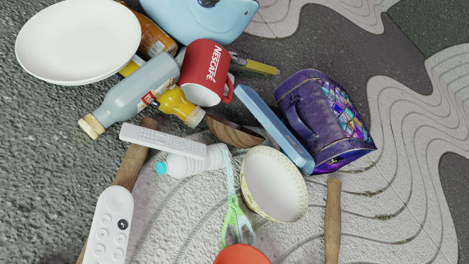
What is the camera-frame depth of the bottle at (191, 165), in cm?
54.7
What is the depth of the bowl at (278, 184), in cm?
59.1
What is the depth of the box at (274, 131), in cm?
66.1
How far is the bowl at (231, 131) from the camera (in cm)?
61.8
